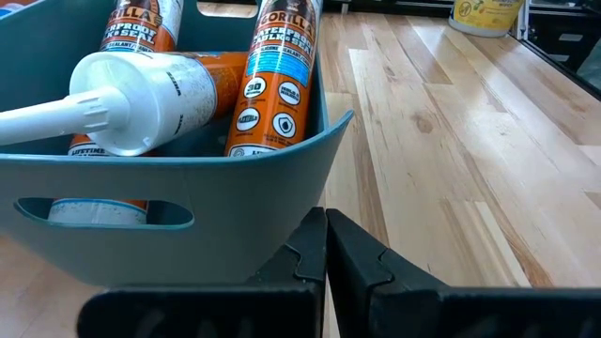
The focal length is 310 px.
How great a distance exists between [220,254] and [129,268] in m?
0.053

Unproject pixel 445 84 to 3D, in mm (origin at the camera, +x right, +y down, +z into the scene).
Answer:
(200, -121, 423)

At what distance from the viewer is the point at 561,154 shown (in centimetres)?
31.8

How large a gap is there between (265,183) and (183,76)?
99mm

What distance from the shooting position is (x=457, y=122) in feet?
1.157

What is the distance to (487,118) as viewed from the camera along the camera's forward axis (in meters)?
0.363

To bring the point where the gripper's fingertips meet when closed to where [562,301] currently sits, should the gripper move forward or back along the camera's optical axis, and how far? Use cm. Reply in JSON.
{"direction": "back", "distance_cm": 7.5}

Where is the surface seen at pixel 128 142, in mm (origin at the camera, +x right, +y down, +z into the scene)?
(-90, -15, 155)

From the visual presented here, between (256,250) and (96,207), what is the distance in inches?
3.07

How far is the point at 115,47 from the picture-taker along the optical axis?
0.209 metres

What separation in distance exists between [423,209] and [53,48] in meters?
0.298

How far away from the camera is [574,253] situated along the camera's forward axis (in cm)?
22.5

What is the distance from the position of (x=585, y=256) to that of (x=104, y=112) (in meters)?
0.325

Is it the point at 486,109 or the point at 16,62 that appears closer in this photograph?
the point at 16,62

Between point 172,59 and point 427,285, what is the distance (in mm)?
176

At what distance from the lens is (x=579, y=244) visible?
23.2 cm

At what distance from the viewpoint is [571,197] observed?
270mm

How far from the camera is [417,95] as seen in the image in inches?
15.61

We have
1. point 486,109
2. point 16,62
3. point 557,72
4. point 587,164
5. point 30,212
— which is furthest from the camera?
point 557,72

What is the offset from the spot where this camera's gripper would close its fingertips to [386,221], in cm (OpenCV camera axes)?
(5.5, 2.0, 12.8)

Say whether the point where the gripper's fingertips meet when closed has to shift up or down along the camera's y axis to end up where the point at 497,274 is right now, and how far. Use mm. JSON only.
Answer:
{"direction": "down", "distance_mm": 52}

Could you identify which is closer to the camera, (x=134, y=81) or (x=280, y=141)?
(x=134, y=81)

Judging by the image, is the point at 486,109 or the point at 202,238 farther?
the point at 486,109

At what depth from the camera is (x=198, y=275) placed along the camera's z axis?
157 mm

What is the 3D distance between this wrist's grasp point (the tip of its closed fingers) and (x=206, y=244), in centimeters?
6.4

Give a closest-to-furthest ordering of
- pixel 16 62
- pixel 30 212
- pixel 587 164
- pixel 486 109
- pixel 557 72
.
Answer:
pixel 30 212 < pixel 16 62 < pixel 587 164 < pixel 486 109 < pixel 557 72

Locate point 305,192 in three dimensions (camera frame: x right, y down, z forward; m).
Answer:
(0.001, 0.009, 0.127)
